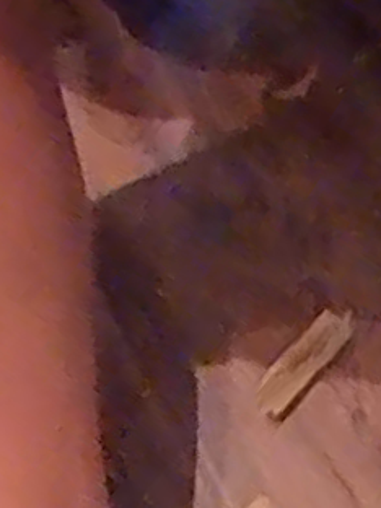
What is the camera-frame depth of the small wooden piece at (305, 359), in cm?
44.7
